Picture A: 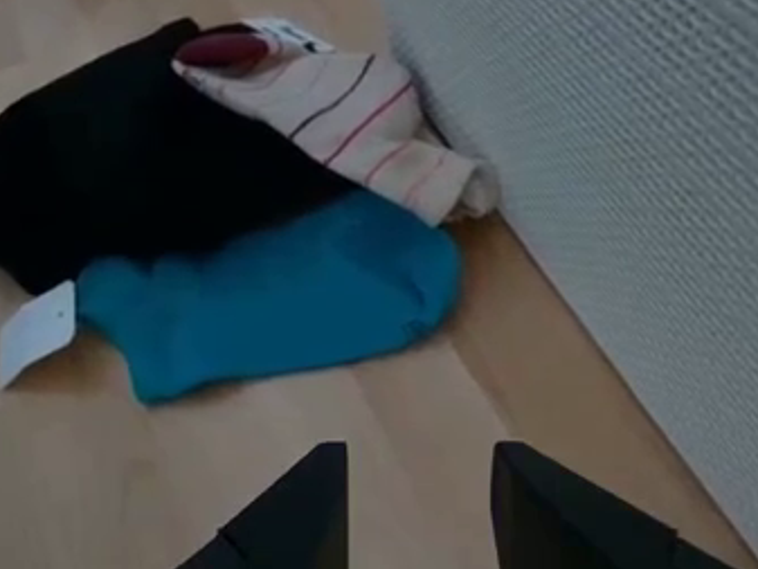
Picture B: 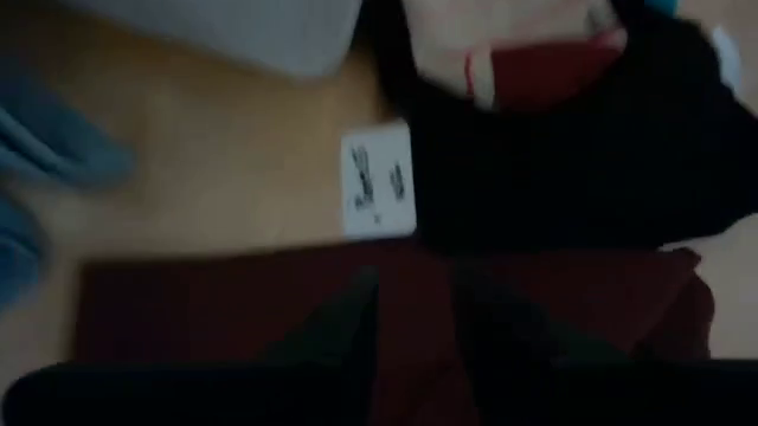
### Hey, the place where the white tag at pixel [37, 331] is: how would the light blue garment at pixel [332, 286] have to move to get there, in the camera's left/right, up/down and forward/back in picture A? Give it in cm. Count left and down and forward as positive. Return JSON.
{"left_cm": 13.3, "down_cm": 2.0, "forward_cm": 0.5}

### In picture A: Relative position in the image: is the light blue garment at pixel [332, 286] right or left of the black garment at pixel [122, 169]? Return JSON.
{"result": "right"}

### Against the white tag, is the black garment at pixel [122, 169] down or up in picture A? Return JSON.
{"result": "up"}

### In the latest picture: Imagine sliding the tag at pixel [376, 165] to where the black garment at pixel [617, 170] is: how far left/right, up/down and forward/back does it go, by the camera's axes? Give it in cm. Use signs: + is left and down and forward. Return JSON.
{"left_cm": -10.1, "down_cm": 0.4, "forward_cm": -1.8}

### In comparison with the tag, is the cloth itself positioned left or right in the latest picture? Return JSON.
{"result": "left"}

